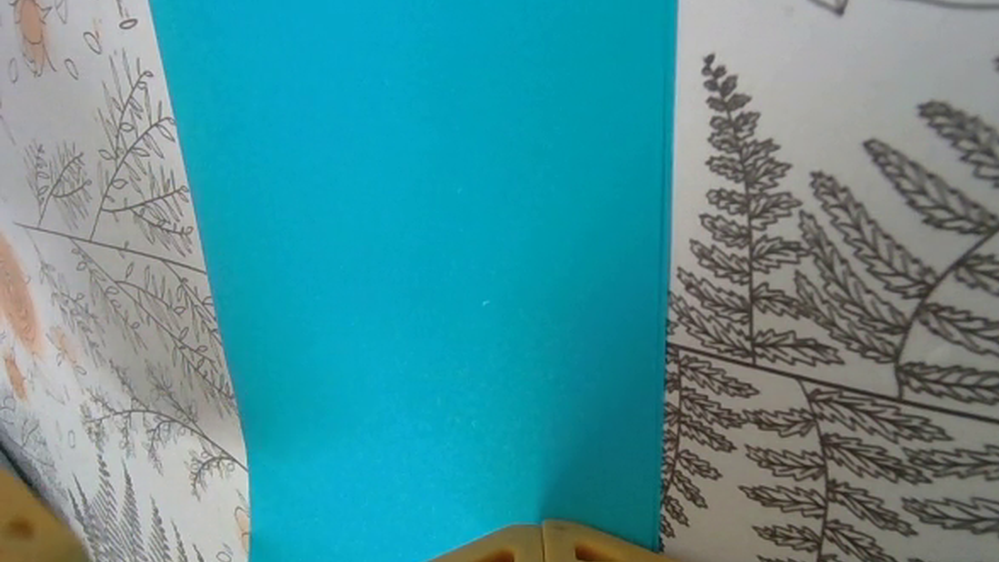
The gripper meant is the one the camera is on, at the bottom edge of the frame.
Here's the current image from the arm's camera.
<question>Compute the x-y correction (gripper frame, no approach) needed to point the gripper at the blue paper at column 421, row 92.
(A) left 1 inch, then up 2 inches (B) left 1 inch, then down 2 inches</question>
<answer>A</answer>
